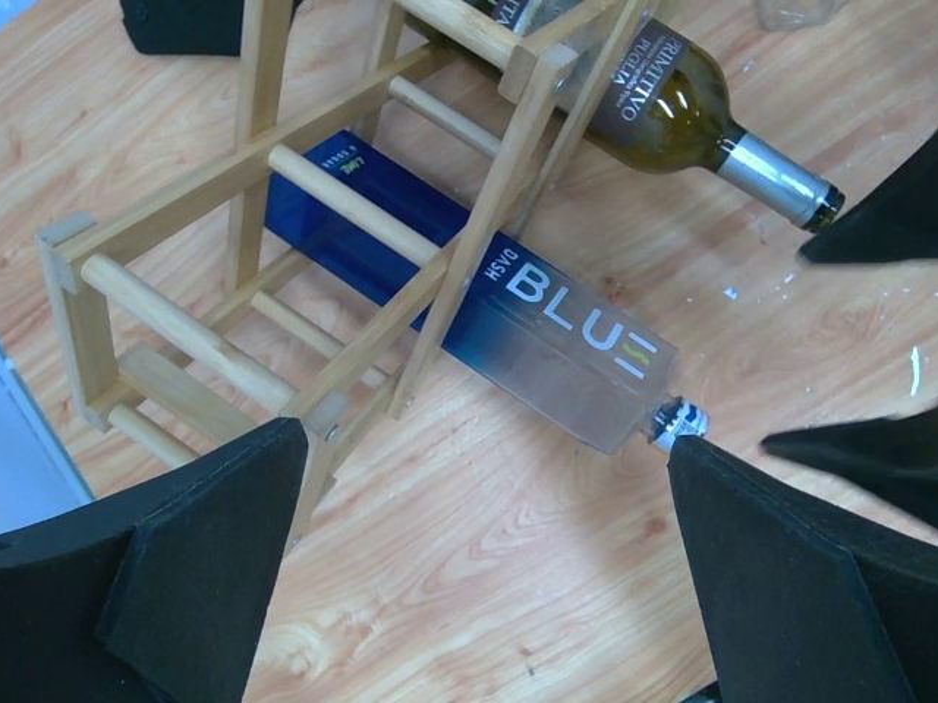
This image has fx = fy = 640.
When laying out callouts, which side of the wine bottle near column 664, row 125, left or right, is farther from the gripper? right
If the wine bottle near column 664, row 125 slid a bit leftward in the camera's view, would the room between it and the gripper become larger or smaller? smaller
